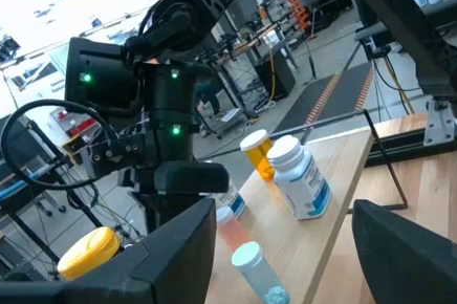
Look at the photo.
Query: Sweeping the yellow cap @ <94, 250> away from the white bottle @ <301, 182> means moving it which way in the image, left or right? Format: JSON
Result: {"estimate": "left"}
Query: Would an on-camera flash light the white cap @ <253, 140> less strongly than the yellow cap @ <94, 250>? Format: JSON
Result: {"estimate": "yes"}
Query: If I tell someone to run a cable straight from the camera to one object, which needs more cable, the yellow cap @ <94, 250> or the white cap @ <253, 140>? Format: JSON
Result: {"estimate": "the white cap"}
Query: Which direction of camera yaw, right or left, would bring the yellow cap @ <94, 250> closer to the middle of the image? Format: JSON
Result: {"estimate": "left"}
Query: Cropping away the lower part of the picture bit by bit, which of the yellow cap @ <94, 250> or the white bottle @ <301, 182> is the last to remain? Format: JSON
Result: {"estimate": "the white bottle"}
